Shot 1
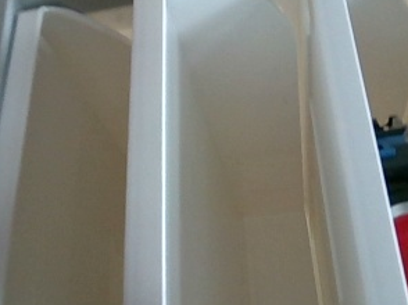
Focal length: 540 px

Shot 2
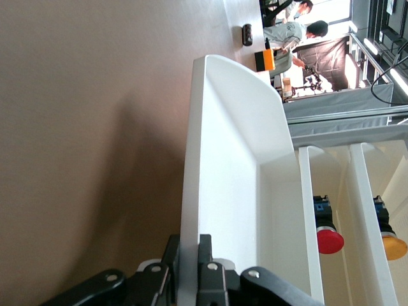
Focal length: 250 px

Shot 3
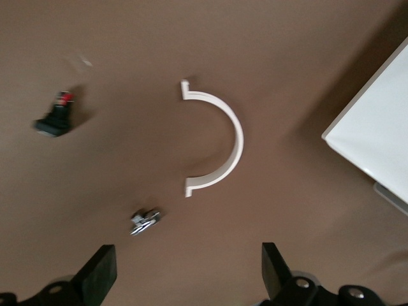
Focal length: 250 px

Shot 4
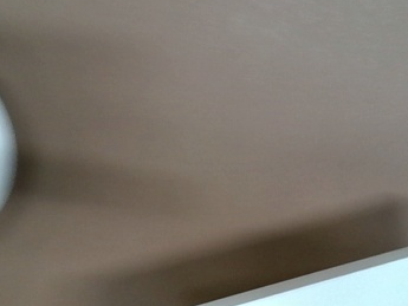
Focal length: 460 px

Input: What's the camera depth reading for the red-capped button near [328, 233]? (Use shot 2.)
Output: 29.6cm
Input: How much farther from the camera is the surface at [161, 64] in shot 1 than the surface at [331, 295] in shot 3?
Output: 8.3cm
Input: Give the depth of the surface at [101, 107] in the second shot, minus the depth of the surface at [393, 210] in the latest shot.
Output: -15.8cm
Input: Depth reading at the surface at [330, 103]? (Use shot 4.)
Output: 32.8cm
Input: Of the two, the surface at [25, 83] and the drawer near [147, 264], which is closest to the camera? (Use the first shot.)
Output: The drawer near [147, 264]
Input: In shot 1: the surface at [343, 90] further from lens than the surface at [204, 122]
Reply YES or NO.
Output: NO
